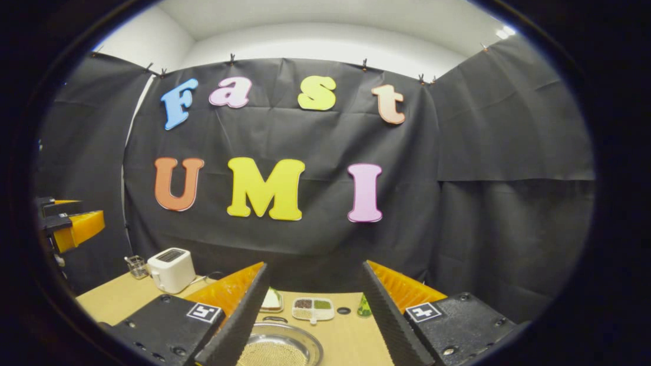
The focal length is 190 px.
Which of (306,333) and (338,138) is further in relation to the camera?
(338,138)

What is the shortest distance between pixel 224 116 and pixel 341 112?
0.614 metres

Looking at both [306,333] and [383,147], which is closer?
[306,333]

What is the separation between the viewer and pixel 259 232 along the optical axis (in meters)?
0.807

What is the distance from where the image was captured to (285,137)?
87.6 cm

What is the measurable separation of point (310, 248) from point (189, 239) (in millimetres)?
581

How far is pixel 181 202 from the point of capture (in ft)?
2.276

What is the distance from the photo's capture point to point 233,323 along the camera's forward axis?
0.179 feet

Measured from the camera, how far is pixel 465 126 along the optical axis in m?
0.749

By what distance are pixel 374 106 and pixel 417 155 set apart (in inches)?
15.30

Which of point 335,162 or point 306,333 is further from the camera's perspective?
point 335,162

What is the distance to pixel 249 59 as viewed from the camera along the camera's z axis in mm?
889

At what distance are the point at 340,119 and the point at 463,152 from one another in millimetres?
674

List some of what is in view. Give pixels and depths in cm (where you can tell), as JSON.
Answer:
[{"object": "wooden table", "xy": [346, 352]}, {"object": "shallow steel pot", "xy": [279, 352]}, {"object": "divided snack dish", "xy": [313, 309], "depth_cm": 55.4}, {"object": "white toaster", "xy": [172, 268], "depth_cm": 45.6}]

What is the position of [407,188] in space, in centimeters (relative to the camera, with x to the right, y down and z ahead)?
(42.6, 2.6, 91.9)

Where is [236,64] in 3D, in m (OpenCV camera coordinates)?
(-0.533, -0.857, 0.864)

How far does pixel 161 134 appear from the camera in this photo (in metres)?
0.688

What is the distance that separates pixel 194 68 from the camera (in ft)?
2.525
